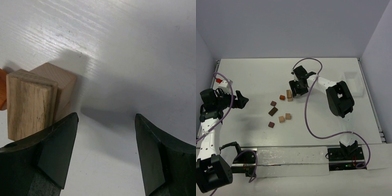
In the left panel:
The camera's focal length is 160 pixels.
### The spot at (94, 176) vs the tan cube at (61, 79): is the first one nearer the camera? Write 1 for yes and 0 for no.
0

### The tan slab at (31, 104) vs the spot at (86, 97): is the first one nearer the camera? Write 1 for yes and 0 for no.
1

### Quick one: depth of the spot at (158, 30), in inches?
4.3 inches.

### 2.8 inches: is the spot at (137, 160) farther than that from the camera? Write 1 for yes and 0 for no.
1

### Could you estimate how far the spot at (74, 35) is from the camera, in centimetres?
The depth is 12.7 centimetres.

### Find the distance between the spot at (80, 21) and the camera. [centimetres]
I'd say 12.1 centimetres.

